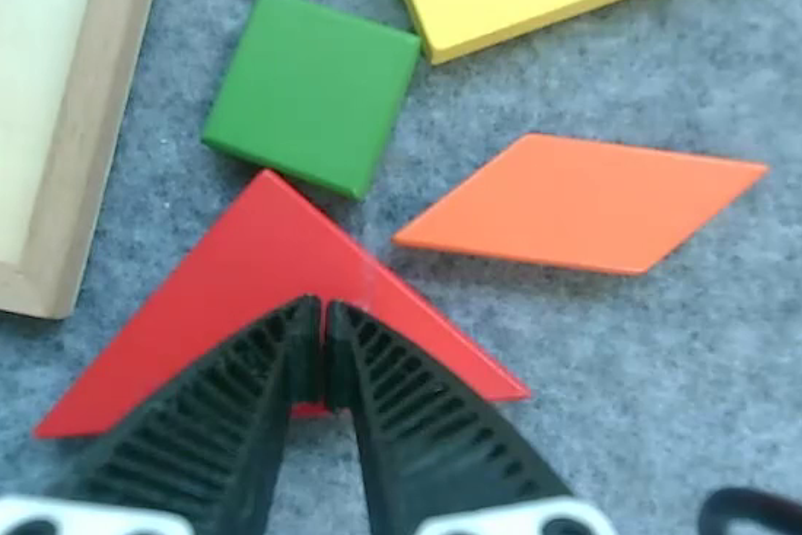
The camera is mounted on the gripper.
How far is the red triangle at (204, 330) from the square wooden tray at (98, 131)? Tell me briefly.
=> About 45 mm.
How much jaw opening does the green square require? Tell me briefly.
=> I'd say 36 mm.
